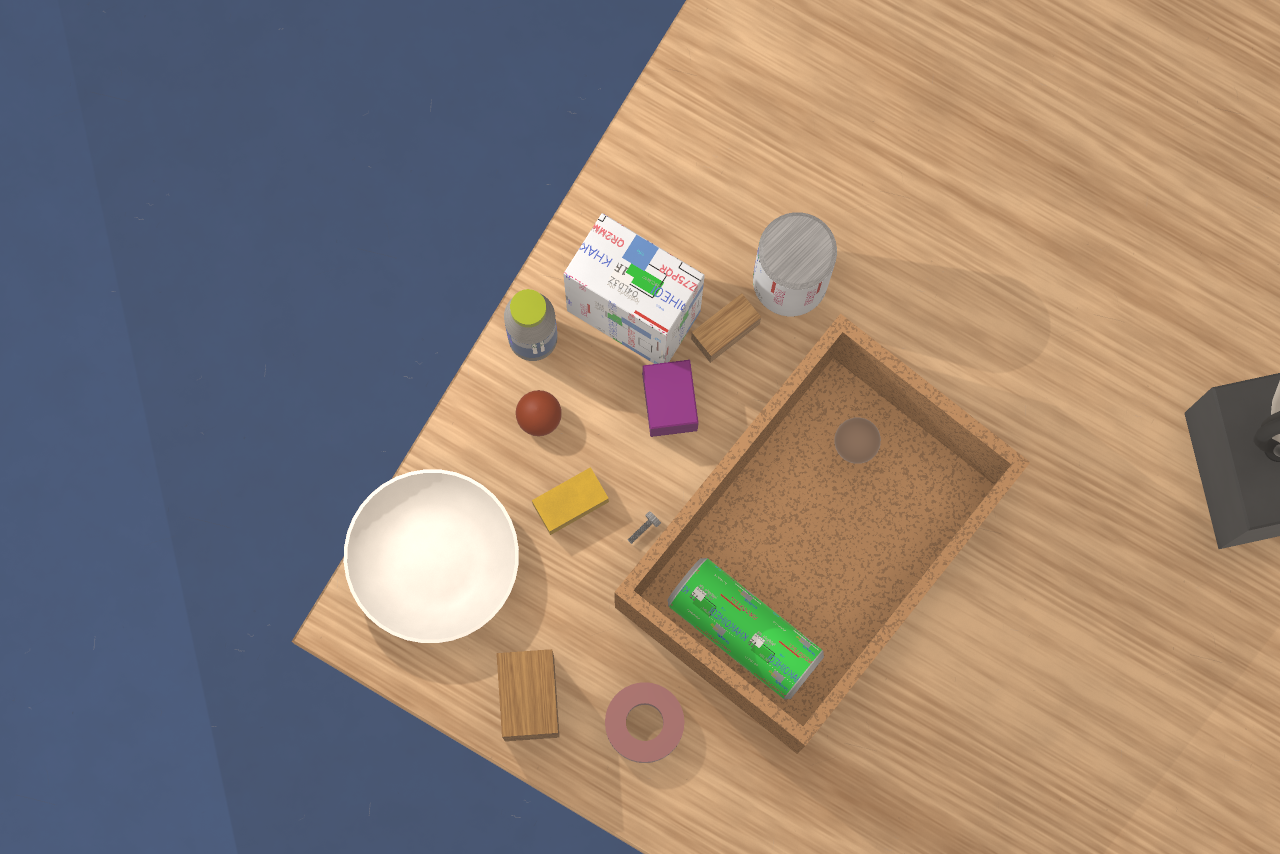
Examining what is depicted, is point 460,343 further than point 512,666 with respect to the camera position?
Yes

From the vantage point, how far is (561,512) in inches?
101.19

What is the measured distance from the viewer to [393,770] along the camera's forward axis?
11.273ft

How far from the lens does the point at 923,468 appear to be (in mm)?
2599

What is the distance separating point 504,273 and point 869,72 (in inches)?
37.54

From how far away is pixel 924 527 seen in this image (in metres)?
2.591

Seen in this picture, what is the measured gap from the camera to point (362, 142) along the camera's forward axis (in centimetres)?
355.7

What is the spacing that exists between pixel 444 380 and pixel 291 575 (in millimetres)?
288

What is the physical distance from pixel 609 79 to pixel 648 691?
3.951 feet

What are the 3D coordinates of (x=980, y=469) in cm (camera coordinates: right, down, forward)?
(29.3, 3.7, 258.3)

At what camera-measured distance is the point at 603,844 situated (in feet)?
11.231

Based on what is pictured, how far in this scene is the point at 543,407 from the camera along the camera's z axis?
8.432 feet

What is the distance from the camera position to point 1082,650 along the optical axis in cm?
257.7

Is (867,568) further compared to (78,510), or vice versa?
(78,510)

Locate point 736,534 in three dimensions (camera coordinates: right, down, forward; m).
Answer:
(0.083, 0.093, 2.589)

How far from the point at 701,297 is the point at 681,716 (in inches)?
14.04

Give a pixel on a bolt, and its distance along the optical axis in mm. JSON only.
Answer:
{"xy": [645, 526], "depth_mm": 2583}

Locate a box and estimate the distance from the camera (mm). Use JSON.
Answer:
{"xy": [633, 290], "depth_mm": 2470}
